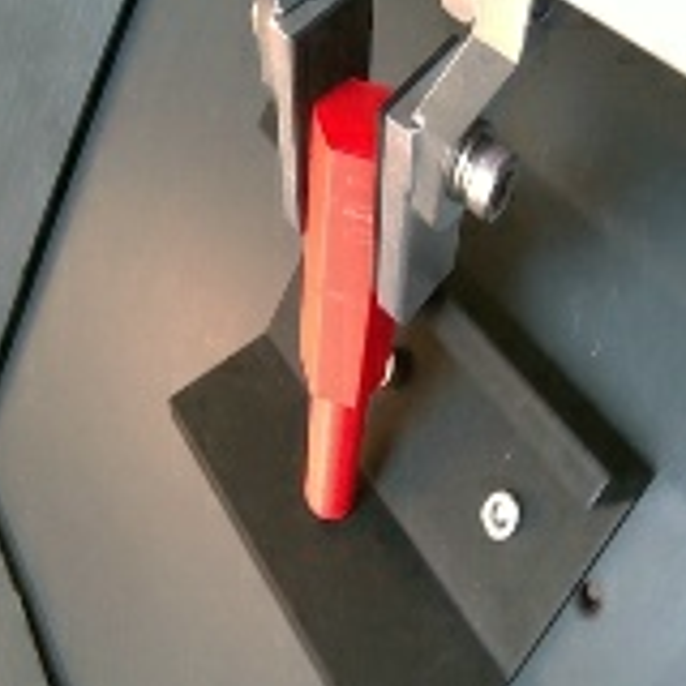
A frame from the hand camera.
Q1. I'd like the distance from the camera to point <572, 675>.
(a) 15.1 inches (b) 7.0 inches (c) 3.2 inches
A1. (b)

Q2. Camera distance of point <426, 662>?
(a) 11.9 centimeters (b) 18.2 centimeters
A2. (b)

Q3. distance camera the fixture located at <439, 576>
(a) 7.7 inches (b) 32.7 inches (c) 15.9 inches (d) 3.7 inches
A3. (a)

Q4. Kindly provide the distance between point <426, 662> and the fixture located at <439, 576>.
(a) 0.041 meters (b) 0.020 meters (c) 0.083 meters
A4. (b)

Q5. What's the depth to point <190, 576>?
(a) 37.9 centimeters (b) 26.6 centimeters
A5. (b)

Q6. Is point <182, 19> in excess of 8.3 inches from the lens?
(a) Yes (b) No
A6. (a)

